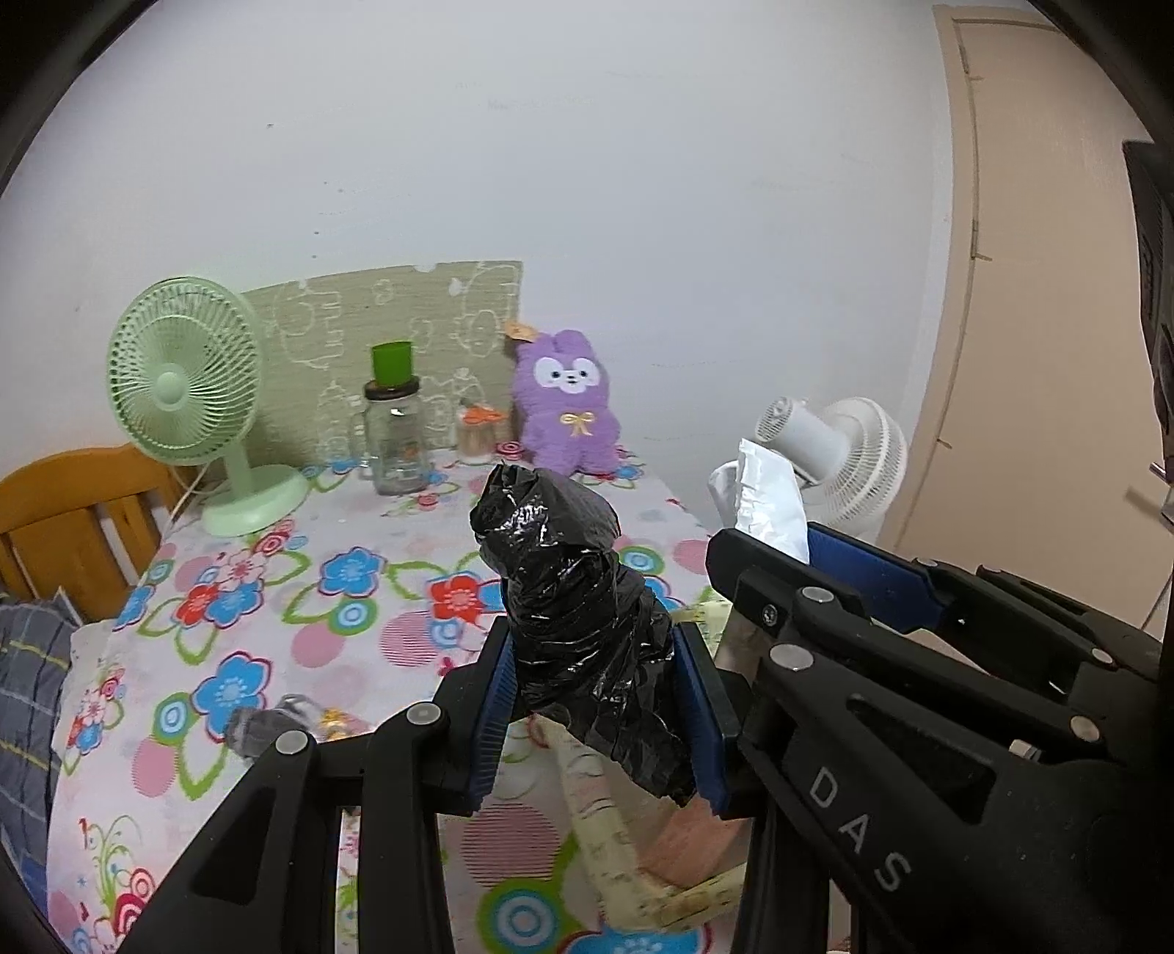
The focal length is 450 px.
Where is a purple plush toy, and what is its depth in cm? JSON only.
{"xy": [560, 382], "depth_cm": 58.1}
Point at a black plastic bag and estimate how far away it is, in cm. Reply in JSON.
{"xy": [593, 634], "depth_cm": 10.0}
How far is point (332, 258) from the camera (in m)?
0.471
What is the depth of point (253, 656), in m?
0.294
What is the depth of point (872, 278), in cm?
75.0
